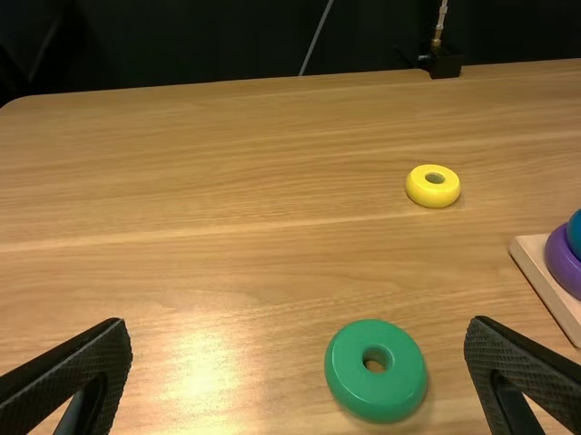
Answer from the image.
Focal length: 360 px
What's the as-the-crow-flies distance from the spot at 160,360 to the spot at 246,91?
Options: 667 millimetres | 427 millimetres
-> 427 millimetres
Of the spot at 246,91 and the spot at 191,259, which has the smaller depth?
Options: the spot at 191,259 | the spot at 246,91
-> the spot at 191,259
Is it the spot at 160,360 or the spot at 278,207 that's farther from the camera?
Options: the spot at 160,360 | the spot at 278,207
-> the spot at 278,207
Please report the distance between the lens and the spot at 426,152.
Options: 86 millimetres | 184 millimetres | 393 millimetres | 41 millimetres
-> 393 millimetres
